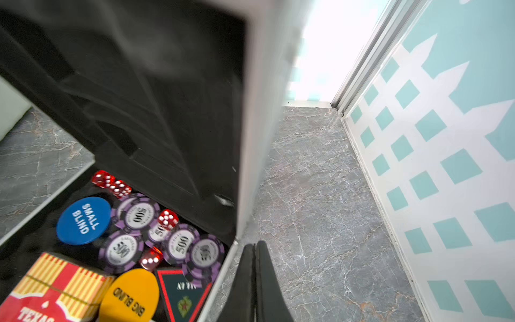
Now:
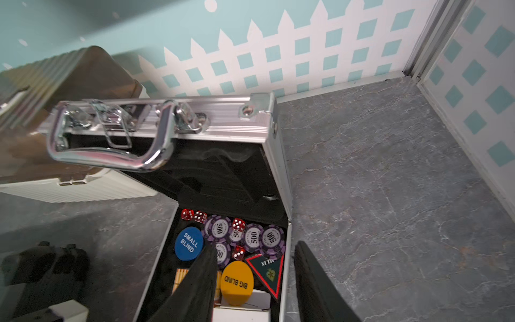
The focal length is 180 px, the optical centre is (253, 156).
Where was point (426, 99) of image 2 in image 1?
[346, 134]
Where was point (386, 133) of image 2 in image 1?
[309, 161]
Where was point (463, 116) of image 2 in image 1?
[372, 157]
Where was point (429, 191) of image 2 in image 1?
[339, 233]
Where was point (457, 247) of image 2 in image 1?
[358, 303]
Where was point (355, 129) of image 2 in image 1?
[279, 151]
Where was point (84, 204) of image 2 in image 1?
out of view
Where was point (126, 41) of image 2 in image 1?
out of view
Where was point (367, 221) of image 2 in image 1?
[273, 267]
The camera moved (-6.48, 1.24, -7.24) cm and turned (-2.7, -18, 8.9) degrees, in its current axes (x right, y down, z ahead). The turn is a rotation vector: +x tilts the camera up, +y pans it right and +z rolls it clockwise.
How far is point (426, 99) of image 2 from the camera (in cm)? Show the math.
In image 1: (346, 134)
Lens distortion: small
Without the rotation = (346, 134) rotated by (2.7, 18, -8.9) degrees = (429, 95)
Disparity in y = 95 - 99 = -4 px, too small to triangulate
Estimated depth ≈ 34.9 cm
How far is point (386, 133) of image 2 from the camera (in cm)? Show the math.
In image 1: (309, 161)
Lens distortion: small
Without the rotation = (309, 161) rotated by (2.7, 18, -8.9) degrees = (380, 137)
Disparity in x = 380 - 386 = -6 px, too small to triangulate
Estimated depth ≈ 33.5 cm
